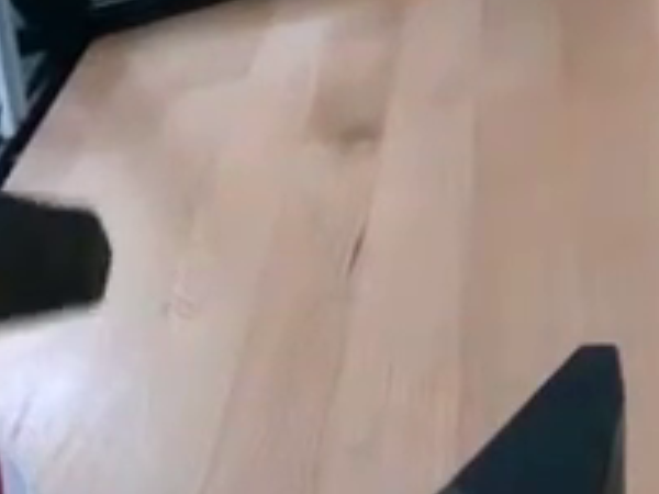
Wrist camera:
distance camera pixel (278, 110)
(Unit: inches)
about 23.3 inches
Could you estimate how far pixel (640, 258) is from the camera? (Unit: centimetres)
about 39.1 centimetres
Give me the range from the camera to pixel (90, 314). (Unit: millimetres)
about 514 millimetres
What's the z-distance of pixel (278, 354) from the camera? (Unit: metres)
about 0.439 metres
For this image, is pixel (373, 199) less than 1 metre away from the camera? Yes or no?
yes
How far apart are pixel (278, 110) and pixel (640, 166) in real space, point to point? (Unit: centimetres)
about 22.6 centimetres
